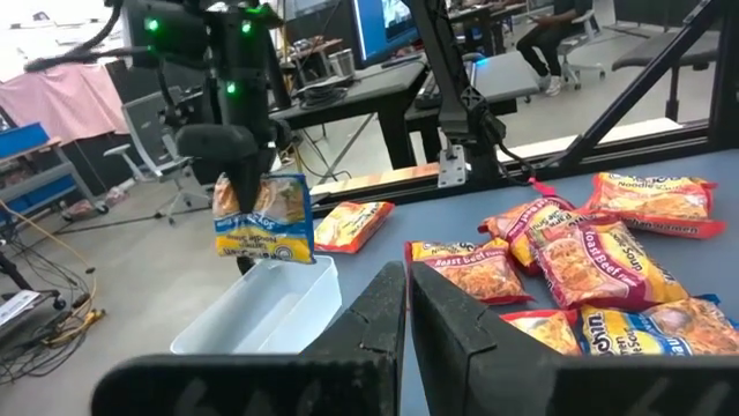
If I'm looking through this camera, how far away is the spot at pixel column 204, row 216?
A: 105 cm
B: 158 cm
C: 237 cm
D: 355 cm
-> D
If I'm looking through this camera, how far away is the spot at pixel column 107, row 212?
A: 98 cm
B: 449 cm
C: 210 cm
-> B
If I'm looking through this camera, how far away is the spot at pixel column 448, row 274?
A: 28 cm
B: 42 cm
-> B
If I'm looking through this camera, how far away is the spot at pixel column 131, row 199?
A: 725 cm
B: 1117 cm
C: 306 cm
D: 471 cm
-> D
If I'm looking through this camera, how far away is the spot at pixel column 333, row 343?
A: 2 cm
B: 11 cm
C: 3 cm
D: 6 cm
-> D
If I'm looking through this camera, how far away is the spot at pixel column 59, row 361?
A: 211 cm
B: 134 cm
C: 525 cm
D: 333 cm
-> A
How far does the spot at pixel column 301, row 396 lie from the point of view of this shot?
A: 12 cm
B: 4 cm
C: 7 cm
D: 2 cm
-> B
What's the as-the-crow-flies distance from the spot at pixel column 131, row 199 to the spot at pixel column 107, row 212?
A: 30 cm
B: 20 cm
C: 13 cm
-> A
